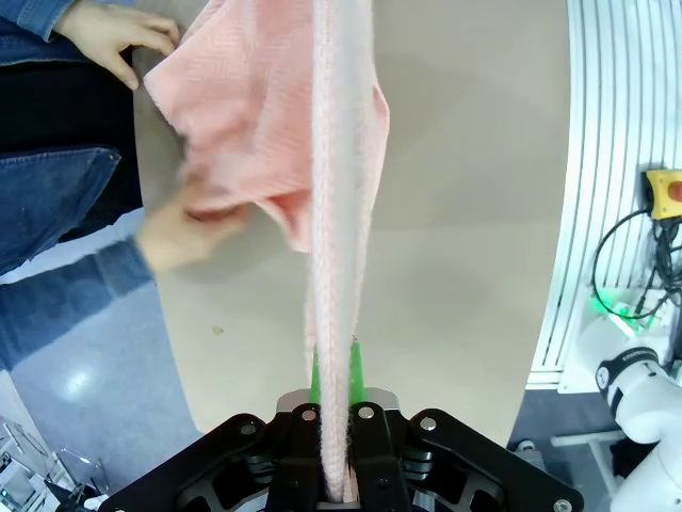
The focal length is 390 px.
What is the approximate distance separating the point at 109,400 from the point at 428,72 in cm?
257.3

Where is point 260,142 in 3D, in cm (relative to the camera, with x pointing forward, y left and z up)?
(43.9, 9.4, 14.1)

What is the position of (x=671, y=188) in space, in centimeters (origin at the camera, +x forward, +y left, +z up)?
(45.6, -54.3, 12.0)

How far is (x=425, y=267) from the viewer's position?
19.76 inches

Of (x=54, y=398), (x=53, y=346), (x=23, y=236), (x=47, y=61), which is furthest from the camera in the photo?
(x=54, y=398)

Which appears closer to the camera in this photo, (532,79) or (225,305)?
(532,79)

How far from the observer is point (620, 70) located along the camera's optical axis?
46.7 centimetres

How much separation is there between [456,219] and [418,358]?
216 mm

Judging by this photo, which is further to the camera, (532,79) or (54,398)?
(54,398)

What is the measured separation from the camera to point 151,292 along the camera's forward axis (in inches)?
66.37

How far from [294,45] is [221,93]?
0.11m

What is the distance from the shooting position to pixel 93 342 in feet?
6.28

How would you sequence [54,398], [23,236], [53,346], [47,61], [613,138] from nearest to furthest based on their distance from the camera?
1. [47,61]
2. [23,236]
3. [613,138]
4. [53,346]
5. [54,398]

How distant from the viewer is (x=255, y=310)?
56.8cm

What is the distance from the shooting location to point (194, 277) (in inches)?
22.30

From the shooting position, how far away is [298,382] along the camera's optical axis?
605 mm

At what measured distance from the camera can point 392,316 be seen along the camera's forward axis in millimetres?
535

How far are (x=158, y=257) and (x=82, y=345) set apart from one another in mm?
2060

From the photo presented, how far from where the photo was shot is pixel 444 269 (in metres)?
0.50

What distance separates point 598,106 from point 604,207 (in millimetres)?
174

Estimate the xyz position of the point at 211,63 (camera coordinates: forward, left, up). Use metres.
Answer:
(0.426, 0.162, 0.249)

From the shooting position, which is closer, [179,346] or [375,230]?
[375,230]

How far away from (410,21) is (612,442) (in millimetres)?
2322
